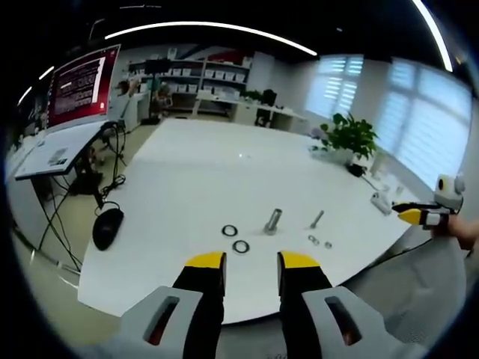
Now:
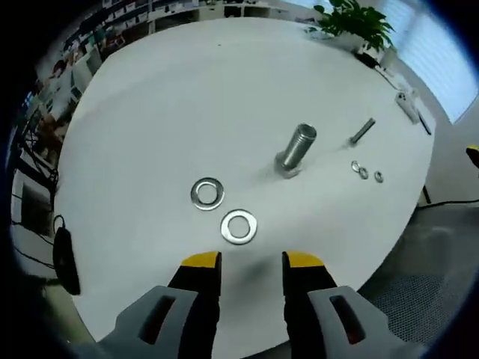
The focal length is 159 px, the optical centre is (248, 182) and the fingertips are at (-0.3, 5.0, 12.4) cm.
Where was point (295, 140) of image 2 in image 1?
[273, 214]
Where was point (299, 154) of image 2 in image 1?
[274, 222]
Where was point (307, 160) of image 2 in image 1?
[282, 229]
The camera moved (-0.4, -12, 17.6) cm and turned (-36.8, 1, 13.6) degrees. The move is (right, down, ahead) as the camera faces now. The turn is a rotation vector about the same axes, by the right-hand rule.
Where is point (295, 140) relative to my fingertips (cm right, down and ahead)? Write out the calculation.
Same point in image 1: (273, 214)
Lens distortion: too large to triangulate
Estimated depth: about 13.2 cm
Right of the camera: about 4.1 cm
Down from the camera: about -3.7 cm
Offset = (right, down, depth) - fingertips = (4.1, -3.7, 13.2) - (-0.3, 5.0, 12.4) = (4.4, -8.7, 0.8) cm
Is that point where the fingertips would close? no
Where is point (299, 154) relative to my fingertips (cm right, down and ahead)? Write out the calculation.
Same point in image 1: (274, 222)
Lens distortion: small
Without the rotation = (274, 222) rotated by (36.8, -1, -13.6) degrees = (269, 109)
Parallax in y = 109 - 154 = -45 px
Pixels from centre = 109 - 182 = -73 px
Depth = (focal length * move down - pixels from centre * move ahead) / parallax = (159 * (-12) - (-73) * 17.6) / (-45) = (-1908 - (-1284.8)) / (-45) = -623.2 / (-45) = 13.8 cm
Right of the camera: about 4.6 cm
Down from the camera: about -2.6 cm
Offset = (right, down, depth) - fingertips = (4.6, -2.6, 13.8) - (-0.3, 5.0, 12.4) = (4.9, -7.6, 1.4) cm
Is that point where the fingertips would close? no
